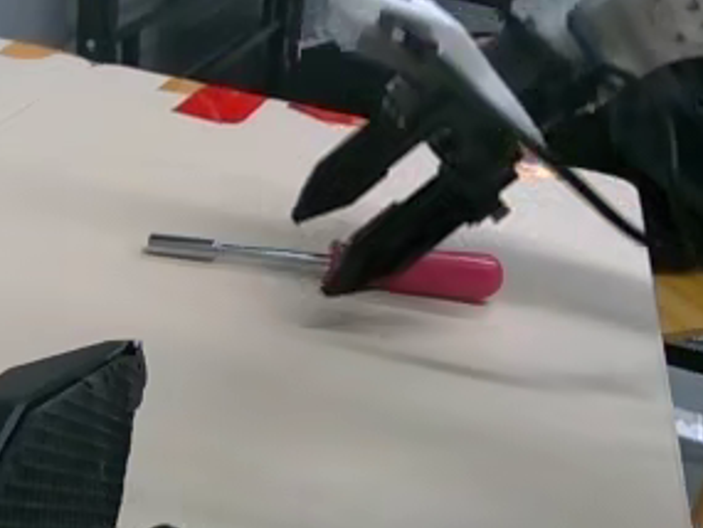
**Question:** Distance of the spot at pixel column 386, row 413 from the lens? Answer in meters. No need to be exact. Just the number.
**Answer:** 0.39

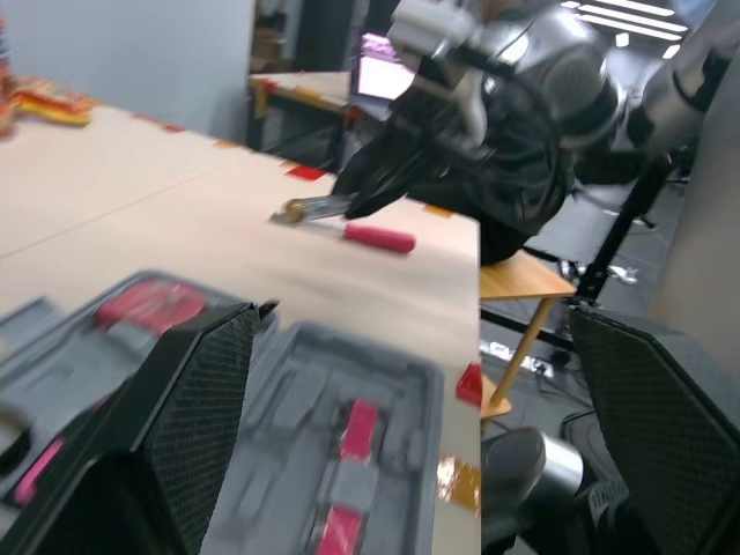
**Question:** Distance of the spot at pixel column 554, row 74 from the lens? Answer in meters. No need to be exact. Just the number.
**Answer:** 0.36

